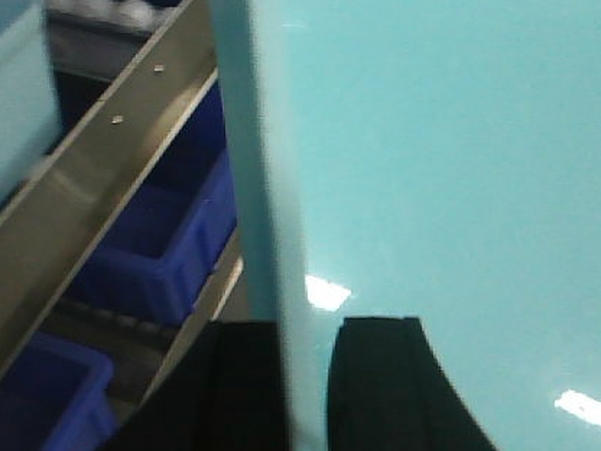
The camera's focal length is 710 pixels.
Checking: how far is the spot at <333, 411> from my camera right now? 90 mm
Would the spot at <480, 19> be more than 100 mm from the camera in this shot? True or false? true
Report the point-to-point distance between the spot at <333, 411> and the spot at <155, 291>. 776 mm
Which has the lower depth value, the spot at <452, 125> or the spot at <6, 91>? the spot at <452, 125>
What's the camera's distance to the spot at <155, 291>? 845 mm
Range to the spot at <285, 323>? 98 mm
I'd like the distance from the camera to the spot at <588, 408>. 189 mm
The spot at <452, 125> is how far from the spot at <480, 19>? 37 mm
